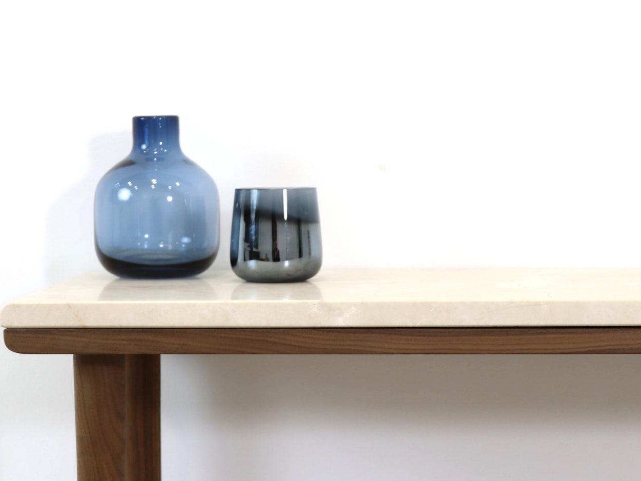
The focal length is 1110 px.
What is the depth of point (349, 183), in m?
1.28
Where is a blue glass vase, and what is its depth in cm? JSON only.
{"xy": [157, 207], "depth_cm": 114.8}
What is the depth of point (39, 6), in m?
1.28
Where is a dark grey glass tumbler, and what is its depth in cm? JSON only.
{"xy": [275, 234], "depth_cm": 110.0}
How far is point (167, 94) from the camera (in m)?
1.28
